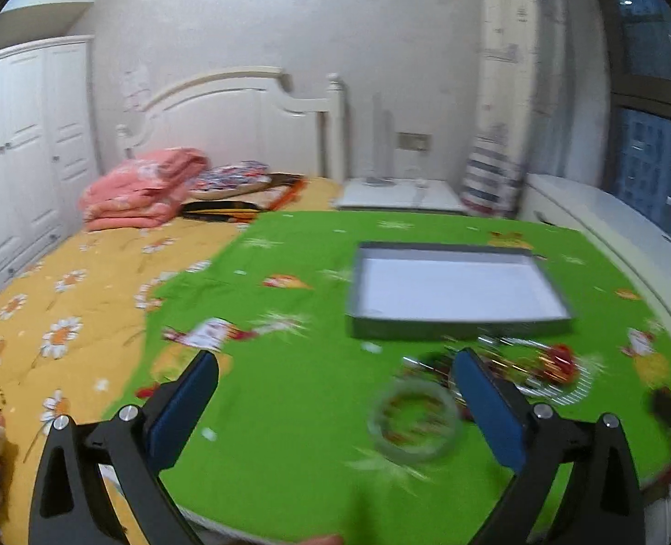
**Question:** Which is the far one, the spot at 182,493 or the spot at 275,158?
**Answer:** That would be the spot at 275,158.

**Question:** Guess how far the spot at 176,342 is from the lens. Measure in cm.
**Answer:** Approximately 30.8 cm.

**Question:** Please tell me the depth of the spot at 415,119 as seen from the camera. Measure in cm.
**Answer:** About 124.1 cm.

**Question:** What is the true 3D distance from the spot at 275,158 to the spot at 176,342 in cm?
**Answer:** 132.0 cm or so.

**Question:** How big is the depth gap between the spot at 129,132 and the spot at 400,221 in cm?
**Answer:** I'd say 84.9 cm.

**Question:** Find the depth of the spot at 368,366. Measure in cm.
**Answer:** Close to 27.7 cm.

